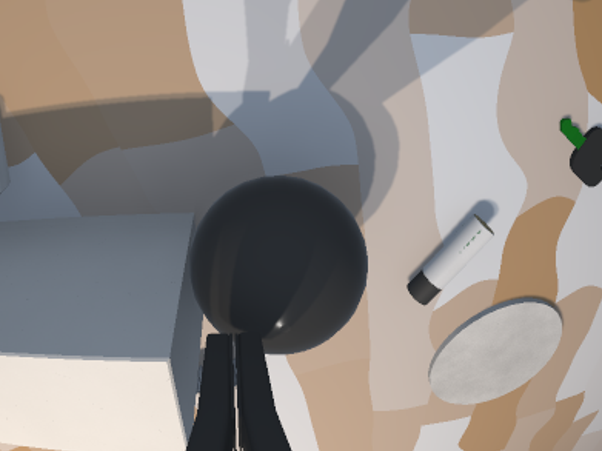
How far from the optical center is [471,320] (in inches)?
9.27

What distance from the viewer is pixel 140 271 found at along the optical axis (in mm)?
145

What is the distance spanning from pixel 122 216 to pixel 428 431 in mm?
276

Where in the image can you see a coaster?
(494, 351)

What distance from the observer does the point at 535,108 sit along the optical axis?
173mm

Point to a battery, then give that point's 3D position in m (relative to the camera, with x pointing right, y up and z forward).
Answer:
(450,259), at (0.071, -0.014, 0.196)

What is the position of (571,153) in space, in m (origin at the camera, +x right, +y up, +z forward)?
(0.135, 0.040, 0.186)

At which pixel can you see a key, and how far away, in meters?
(590, 153), 0.183 meters

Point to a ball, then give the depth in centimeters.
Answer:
(279, 263), 12.8 centimeters

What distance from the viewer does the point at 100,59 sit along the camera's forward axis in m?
0.143

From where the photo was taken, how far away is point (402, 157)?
18.0 centimetres

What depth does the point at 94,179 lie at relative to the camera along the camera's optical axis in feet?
0.551

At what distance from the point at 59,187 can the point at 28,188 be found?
0.016 meters

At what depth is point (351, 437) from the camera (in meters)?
0.296

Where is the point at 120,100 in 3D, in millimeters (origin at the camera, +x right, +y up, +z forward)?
(-68, 50, 153)

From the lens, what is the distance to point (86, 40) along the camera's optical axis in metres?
0.138

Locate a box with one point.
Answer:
(60, 334)
